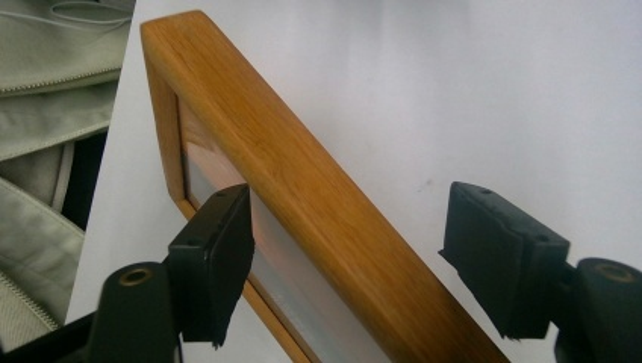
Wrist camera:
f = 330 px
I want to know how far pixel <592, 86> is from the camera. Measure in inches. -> 8.1 in
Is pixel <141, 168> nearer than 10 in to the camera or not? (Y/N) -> Y
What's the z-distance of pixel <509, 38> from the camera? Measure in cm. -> 21.3 cm
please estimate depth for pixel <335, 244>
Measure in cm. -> 7.8 cm
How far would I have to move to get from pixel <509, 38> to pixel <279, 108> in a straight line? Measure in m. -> 0.196 m
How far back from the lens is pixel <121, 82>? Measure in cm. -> 21.4 cm
